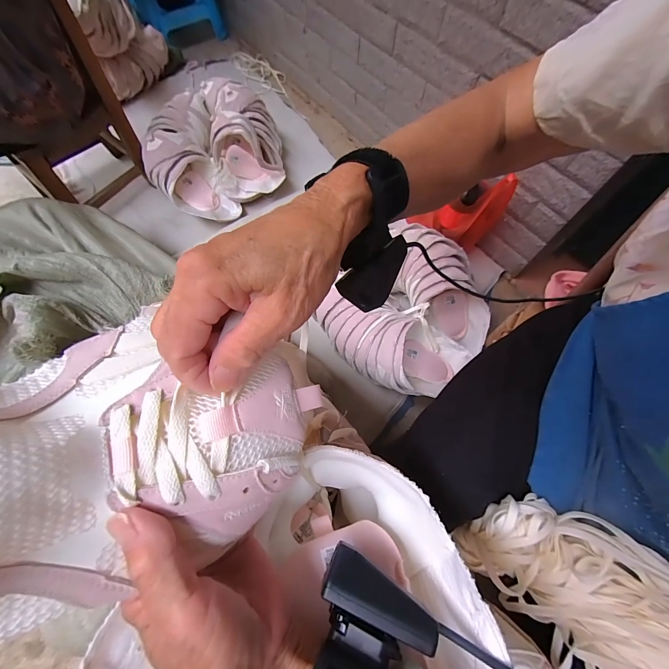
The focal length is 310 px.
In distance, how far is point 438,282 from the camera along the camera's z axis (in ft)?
2.150

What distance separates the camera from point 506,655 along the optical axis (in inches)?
7.03

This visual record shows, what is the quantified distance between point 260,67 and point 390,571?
1.646m

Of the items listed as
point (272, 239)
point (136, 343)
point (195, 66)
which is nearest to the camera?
point (272, 239)

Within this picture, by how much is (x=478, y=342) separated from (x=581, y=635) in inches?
20.41

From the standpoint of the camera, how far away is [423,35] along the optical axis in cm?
67.3

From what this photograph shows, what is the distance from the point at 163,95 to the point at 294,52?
0.548 metres

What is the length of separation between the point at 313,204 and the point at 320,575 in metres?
0.244

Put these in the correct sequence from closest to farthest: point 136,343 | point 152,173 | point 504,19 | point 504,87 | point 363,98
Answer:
point 136,343
point 504,87
point 504,19
point 152,173
point 363,98

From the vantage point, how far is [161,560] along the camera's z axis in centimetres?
13.7

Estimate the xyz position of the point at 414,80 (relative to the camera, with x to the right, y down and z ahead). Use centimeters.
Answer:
(19.2, -61.4, 74.7)

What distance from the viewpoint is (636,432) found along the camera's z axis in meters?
0.260

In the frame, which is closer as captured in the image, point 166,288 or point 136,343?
point 136,343

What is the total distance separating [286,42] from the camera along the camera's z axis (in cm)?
110.4

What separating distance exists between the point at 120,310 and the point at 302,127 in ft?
2.917

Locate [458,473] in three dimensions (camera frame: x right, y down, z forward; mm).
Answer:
(130, 145, 323)

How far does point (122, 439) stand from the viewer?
148mm

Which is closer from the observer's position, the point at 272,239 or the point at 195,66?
the point at 272,239

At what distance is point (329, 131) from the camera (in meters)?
1.142

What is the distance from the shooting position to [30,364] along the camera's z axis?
20.65 inches

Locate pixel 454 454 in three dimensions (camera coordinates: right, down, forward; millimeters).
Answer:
(126, 126, 325)

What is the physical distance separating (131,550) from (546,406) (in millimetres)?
372

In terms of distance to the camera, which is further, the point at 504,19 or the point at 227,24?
the point at 227,24
